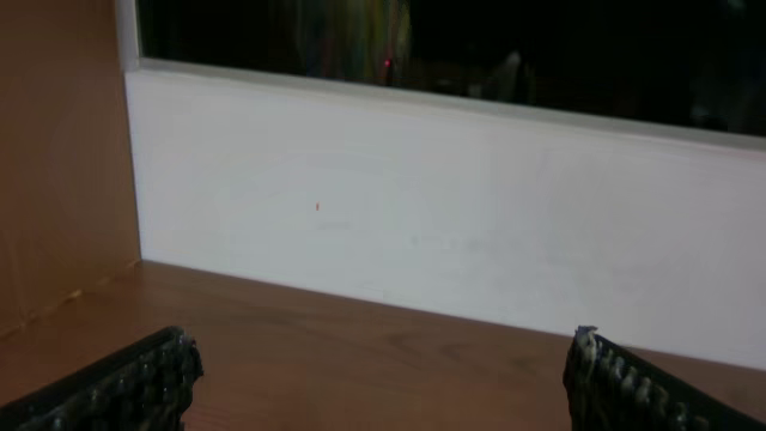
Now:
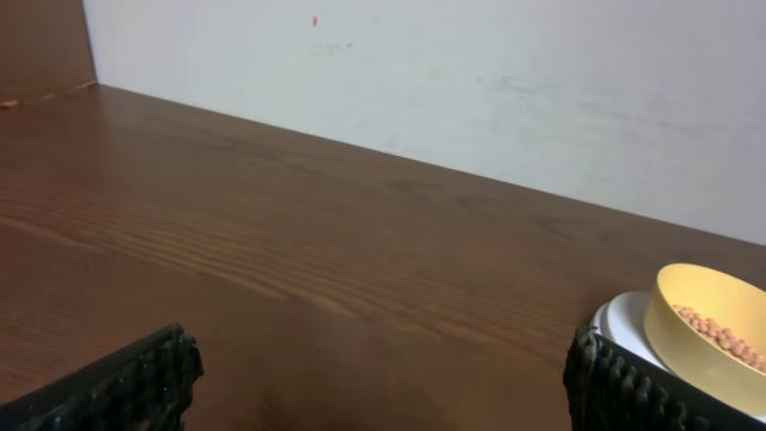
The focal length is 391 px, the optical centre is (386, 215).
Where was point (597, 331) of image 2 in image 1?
on the gripper
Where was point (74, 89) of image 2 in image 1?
[124, 269]
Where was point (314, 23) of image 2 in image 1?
[317, 204]
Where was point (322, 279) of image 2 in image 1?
out of view
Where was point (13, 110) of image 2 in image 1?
[78, 300]
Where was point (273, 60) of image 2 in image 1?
[286, 235]
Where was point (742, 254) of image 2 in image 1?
[710, 377]
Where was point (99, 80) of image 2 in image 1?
[143, 257]
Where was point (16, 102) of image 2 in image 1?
[79, 291]
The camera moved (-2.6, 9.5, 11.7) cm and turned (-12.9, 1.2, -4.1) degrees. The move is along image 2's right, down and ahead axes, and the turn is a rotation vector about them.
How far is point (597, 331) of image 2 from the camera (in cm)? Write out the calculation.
In image 1: it moves with the camera, so can't triangulate
Depth by eye: about 32.6 cm
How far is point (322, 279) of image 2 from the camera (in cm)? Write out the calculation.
In image 1: out of view, so can't triangulate
Depth by eye: about 34.9 cm
